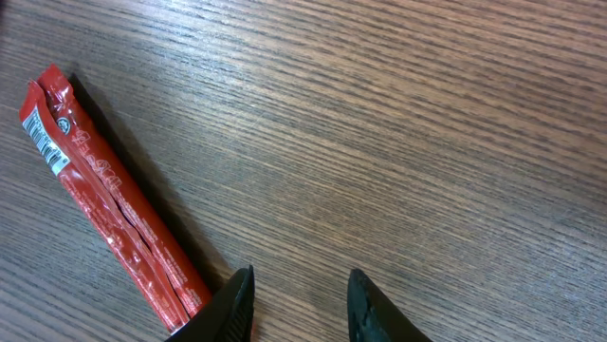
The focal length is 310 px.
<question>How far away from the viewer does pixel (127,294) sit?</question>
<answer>142 millimeters</answer>
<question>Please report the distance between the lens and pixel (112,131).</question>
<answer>136 millimeters</answer>
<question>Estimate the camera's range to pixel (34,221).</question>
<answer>149 millimeters</answer>
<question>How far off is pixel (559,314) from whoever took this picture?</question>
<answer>107 millimeters</answer>
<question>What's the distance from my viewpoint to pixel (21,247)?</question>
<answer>152 millimeters</answer>
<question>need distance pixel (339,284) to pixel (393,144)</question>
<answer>58 millimeters</answer>
